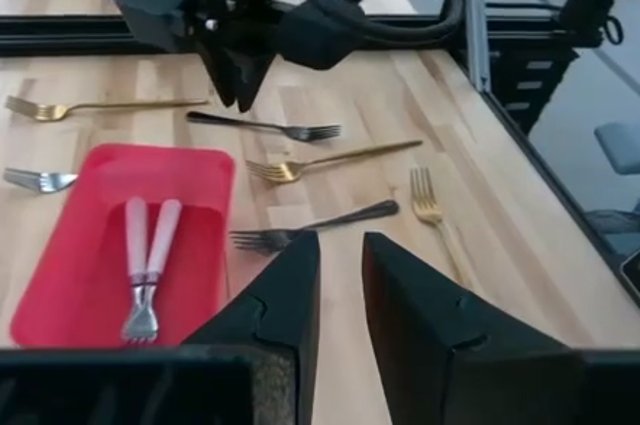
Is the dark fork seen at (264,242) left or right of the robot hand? left
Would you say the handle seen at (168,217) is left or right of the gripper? left
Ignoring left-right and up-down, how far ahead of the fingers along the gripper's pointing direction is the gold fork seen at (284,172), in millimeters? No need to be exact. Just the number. 367
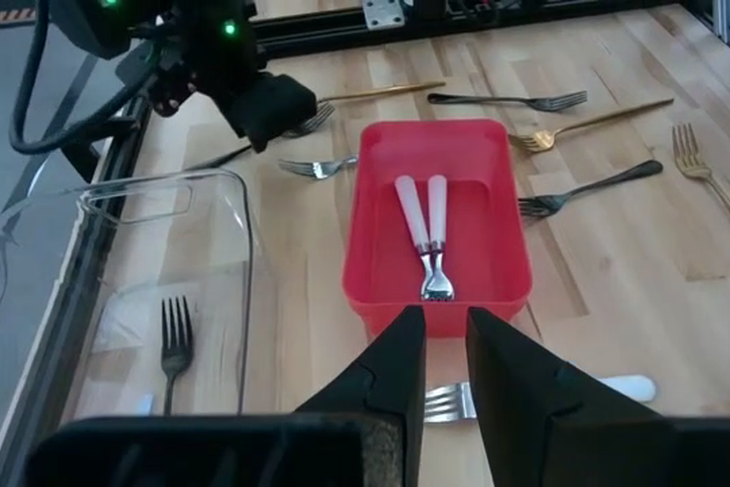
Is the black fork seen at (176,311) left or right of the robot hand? left
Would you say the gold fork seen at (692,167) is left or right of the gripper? right
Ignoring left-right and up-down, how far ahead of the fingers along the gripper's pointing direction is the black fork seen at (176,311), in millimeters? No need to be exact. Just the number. 220
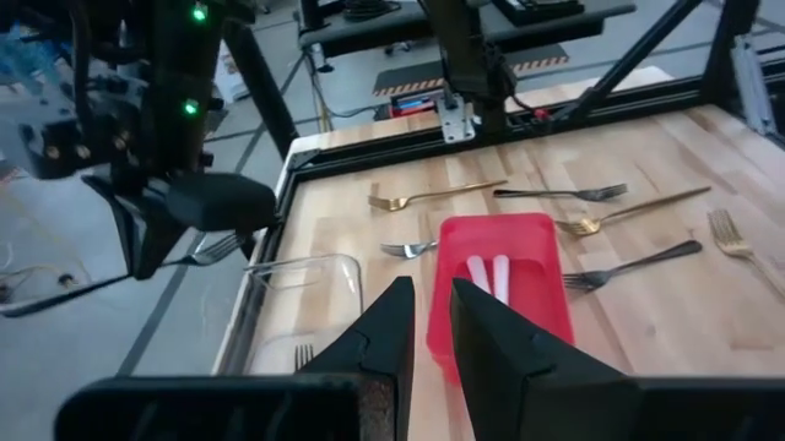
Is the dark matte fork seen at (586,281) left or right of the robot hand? right
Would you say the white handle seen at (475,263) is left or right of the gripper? right
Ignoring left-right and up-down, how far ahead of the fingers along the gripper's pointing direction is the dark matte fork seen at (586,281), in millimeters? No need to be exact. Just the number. 301
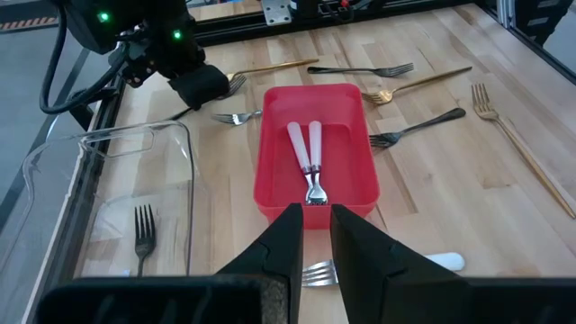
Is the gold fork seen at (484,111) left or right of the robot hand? right
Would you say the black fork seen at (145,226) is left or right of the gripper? left
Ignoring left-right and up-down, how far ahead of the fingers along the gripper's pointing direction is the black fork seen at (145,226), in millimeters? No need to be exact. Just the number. 207
